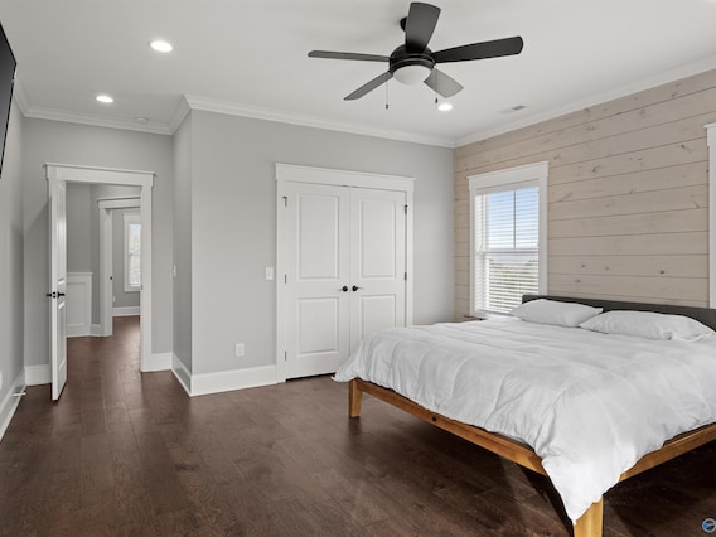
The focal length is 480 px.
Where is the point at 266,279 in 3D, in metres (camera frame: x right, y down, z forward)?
(-0.89, 0.10, 4.68)

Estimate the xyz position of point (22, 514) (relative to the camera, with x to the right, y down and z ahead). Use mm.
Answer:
(-1614, 1184, 2297)

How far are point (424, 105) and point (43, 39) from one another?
9.90 ft

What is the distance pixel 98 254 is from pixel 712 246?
7964 mm

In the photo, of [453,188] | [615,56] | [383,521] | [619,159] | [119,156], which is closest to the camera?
[383,521]

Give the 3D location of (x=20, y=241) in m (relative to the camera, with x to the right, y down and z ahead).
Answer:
(-3.18, -0.26, 4.51)

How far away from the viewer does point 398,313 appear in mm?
5543

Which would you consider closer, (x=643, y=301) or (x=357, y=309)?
(x=643, y=301)

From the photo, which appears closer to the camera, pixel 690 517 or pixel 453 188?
pixel 690 517

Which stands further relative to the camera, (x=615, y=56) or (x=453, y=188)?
(x=453, y=188)

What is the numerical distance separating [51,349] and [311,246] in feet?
8.55

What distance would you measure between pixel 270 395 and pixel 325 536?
2.28 m

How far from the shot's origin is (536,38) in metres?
3.21

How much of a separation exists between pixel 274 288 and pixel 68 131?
2.56 meters

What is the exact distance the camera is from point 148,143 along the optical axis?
5.13m

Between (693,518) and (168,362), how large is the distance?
4735 millimetres

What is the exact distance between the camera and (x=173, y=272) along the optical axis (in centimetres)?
522

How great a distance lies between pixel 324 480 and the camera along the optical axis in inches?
105

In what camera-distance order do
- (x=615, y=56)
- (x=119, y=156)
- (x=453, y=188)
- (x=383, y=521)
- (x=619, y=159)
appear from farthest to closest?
(x=453, y=188) → (x=119, y=156) → (x=619, y=159) → (x=615, y=56) → (x=383, y=521)

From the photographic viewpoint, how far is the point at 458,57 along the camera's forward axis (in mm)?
2717

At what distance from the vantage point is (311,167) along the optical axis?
4915 mm

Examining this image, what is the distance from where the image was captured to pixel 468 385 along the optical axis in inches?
104

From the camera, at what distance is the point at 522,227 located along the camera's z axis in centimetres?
504
